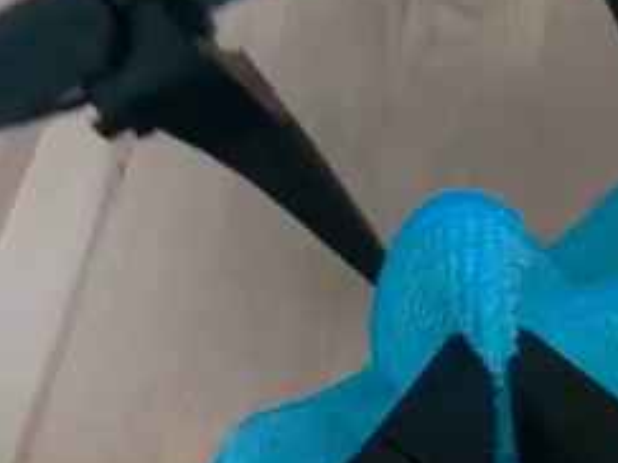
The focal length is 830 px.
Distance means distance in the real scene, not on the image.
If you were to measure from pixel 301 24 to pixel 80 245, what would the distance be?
0.106 meters

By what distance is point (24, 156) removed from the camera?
0.320m

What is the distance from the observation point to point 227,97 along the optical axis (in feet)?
0.557

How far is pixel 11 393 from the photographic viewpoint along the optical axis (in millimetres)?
272

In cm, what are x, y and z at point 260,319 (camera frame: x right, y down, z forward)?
(-1.3, 2.5, 24.2)

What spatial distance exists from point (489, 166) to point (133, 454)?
0.129 m

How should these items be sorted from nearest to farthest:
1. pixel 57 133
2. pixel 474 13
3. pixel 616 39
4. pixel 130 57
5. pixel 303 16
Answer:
pixel 130 57
pixel 616 39
pixel 474 13
pixel 303 16
pixel 57 133

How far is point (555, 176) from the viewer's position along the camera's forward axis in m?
0.218

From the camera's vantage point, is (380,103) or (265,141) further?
(380,103)

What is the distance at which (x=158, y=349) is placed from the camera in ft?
0.831

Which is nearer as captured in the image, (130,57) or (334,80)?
(130,57)

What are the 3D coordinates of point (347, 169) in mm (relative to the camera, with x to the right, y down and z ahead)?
(12, -19, 251)

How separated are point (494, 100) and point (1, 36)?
0.443 feet

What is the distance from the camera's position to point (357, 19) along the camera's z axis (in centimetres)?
27.6

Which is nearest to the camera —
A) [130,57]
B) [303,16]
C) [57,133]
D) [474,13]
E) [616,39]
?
[130,57]

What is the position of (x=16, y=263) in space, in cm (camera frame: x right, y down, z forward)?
(-9.9, 1.1, 29.7)

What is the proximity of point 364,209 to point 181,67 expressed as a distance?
0.092 m

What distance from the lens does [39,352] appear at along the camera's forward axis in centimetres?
27.4

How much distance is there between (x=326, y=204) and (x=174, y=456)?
3.65 inches

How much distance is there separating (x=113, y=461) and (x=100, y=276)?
62 mm

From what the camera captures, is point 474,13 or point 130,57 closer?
point 130,57

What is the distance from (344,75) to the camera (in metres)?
0.268

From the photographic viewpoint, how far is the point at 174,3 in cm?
17.2
